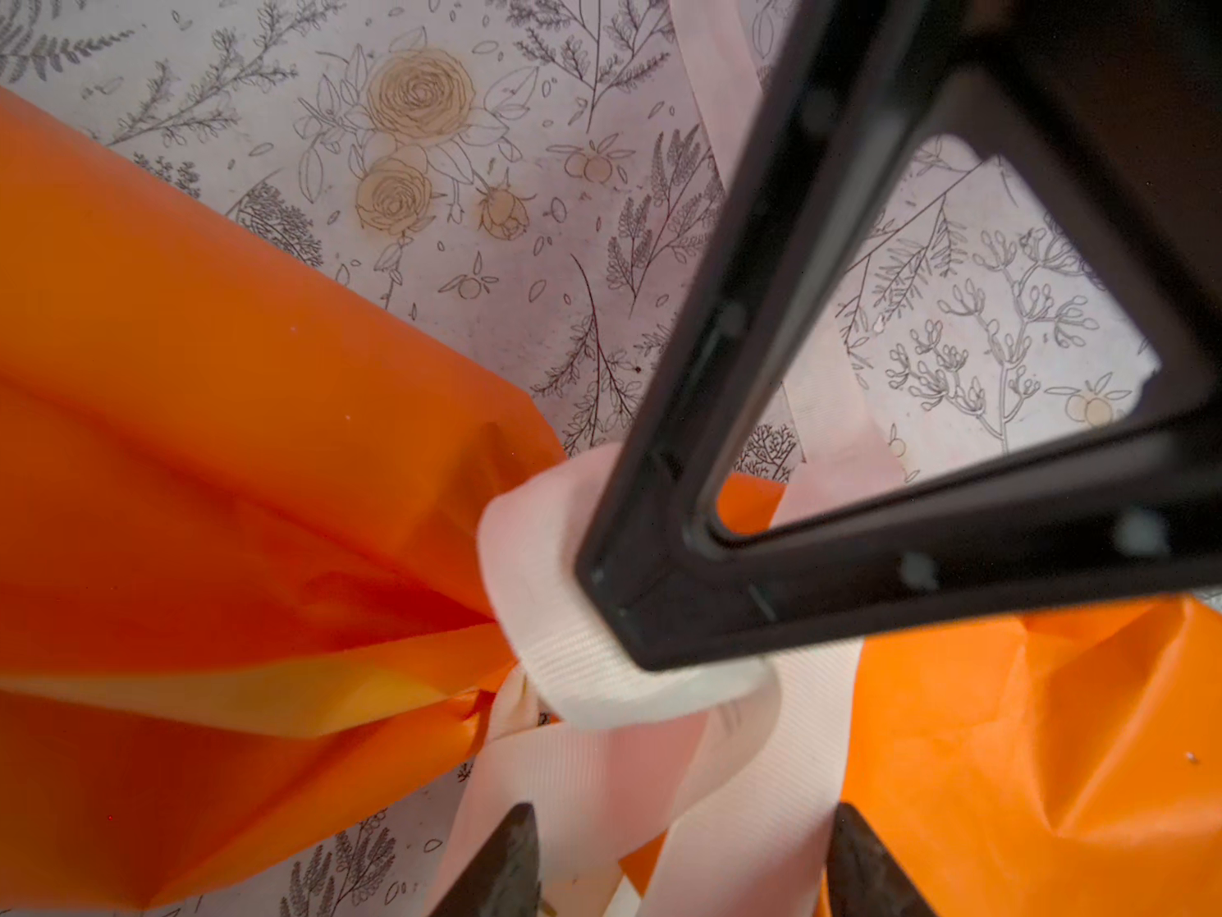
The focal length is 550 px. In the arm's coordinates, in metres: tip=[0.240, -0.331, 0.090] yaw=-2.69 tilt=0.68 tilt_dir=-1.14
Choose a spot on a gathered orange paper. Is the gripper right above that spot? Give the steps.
Gathered orange paper: at (220, 463)
Where the gripper would land: (674, 746)
Error right in the image ≈ -0.091 m
Error up in the image ≈ 0.063 m
Image right, in the arm's axes = (cos(yaw), sin(yaw)) = (cos(-2.69), sin(-2.69)) = (-0.900, -0.436)
Image up, in the arm's axes = (-sin(yaw), cos(yaw)) = (0.436, -0.900)
Move = error right × image right + error up × image up = -0.091 × (-0.900, -0.436) + 0.063 × (0.436, -0.900) = (0.109, -0.017) m
Goal = tip + move = (0.240, -0.331) + (0.109, -0.017) = (0.349, -0.348) m
Length of the move = √(0.109² + (-0.017)²) = 0.110 m
Lined up (within 0.02 m)? 0.110 ≥ 0.02, so no
